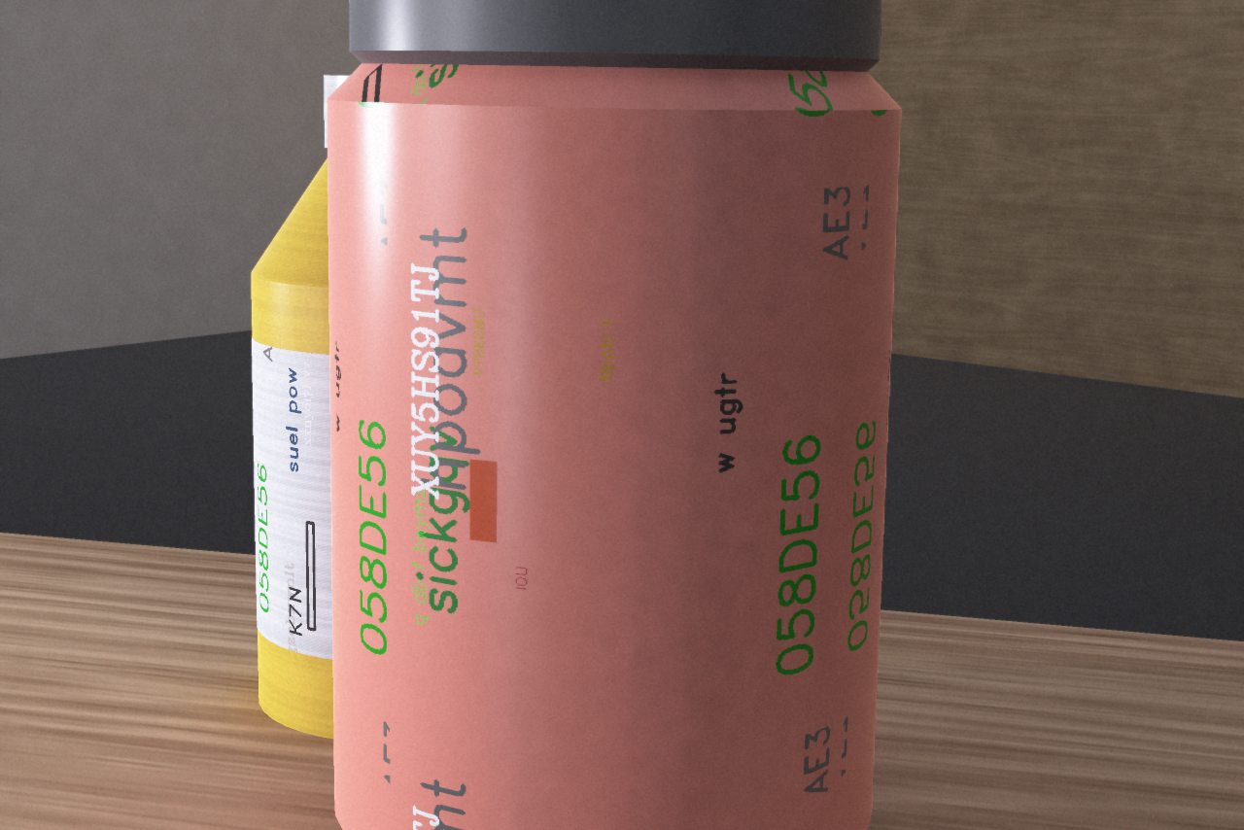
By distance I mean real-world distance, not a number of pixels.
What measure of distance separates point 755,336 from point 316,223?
114 millimetres

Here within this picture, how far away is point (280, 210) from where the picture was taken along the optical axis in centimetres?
374.3

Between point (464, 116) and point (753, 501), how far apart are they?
0.064 m

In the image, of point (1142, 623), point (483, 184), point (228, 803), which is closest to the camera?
point (483, 184)

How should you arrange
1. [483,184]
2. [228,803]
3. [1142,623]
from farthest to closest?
[1142,623], [228,803], [483,184]

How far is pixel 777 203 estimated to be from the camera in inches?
9.87

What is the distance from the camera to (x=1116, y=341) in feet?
10.689

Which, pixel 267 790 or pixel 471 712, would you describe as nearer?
pixel 471 712

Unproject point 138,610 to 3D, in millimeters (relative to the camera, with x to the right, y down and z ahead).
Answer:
(-108, 44, 423)

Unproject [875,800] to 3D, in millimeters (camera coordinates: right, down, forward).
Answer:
(43, 65, 319)

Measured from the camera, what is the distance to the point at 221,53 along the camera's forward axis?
3.587 metres

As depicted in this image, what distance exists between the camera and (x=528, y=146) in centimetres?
24.5

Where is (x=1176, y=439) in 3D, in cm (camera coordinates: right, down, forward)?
(80.4, 3.6, 274.8)

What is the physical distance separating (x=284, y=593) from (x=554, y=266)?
123 mm

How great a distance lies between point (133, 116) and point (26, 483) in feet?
4.253

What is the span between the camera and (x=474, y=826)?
26.4cm

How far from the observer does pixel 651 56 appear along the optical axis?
0.245 metres

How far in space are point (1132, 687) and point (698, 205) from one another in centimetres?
18.3

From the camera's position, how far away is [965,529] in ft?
7.158

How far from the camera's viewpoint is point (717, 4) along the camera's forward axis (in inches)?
9.68

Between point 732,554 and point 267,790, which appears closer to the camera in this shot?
point 732,554

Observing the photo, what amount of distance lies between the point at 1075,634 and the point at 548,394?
0.206 meters
